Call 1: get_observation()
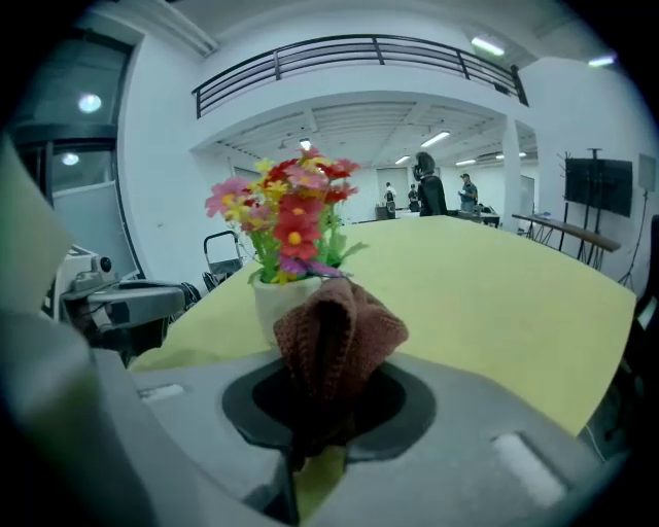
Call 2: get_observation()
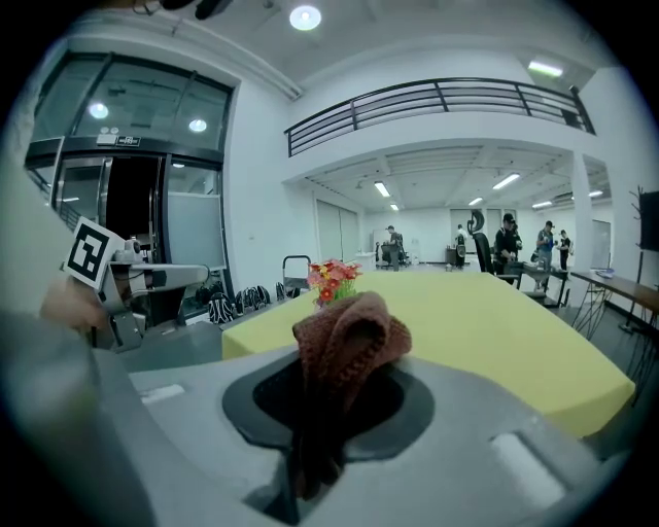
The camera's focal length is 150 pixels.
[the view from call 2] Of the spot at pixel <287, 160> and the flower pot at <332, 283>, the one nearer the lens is the flower pot at <332, 283>.
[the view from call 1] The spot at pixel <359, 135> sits 10.4 ft from the camera.
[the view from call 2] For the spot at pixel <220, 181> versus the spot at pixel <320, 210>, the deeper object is the spot at pixel <320, 210>.
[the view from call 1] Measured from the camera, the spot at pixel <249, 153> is 10.4 ft away.
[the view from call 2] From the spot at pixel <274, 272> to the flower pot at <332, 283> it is 9.3 ft.
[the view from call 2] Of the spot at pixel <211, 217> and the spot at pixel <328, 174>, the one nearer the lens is the spot at pixel <211, 217>.
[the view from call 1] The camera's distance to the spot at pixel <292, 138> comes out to 9.6 ft.
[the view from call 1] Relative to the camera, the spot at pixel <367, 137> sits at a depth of 10.8 ft.
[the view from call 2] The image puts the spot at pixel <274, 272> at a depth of 9.6 ft.
